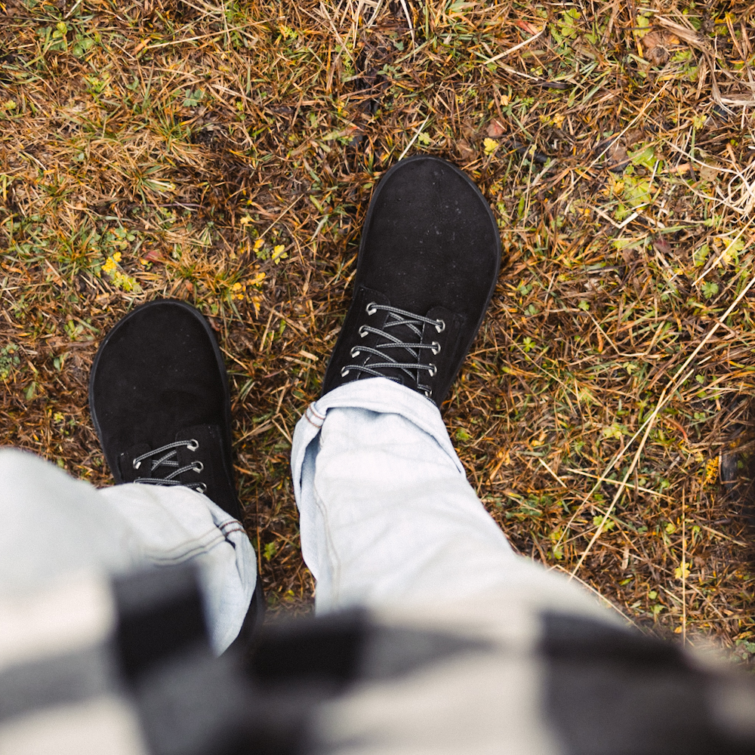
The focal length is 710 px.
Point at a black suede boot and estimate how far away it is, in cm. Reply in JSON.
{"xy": [168, 408], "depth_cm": 56.7}
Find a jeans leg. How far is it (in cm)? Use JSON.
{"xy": [401, 510], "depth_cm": 40.9}
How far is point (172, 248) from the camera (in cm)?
55.0
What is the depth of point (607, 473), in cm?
56.3
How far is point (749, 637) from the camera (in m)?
0.568
